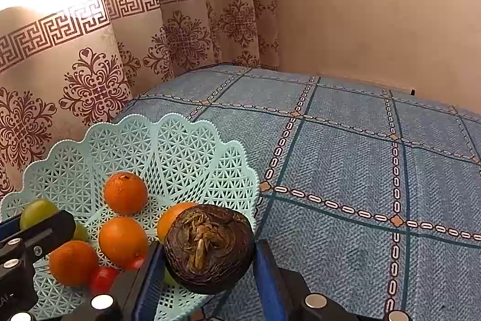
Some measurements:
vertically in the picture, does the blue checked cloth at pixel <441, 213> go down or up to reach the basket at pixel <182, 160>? up
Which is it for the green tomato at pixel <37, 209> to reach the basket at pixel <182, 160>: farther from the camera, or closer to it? farther
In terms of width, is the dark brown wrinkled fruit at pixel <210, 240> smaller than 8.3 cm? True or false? true
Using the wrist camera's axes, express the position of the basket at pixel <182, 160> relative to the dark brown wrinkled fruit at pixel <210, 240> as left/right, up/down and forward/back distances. left by 2.6 cm, then up by 4.0 cm, then forward by 15.7 cm
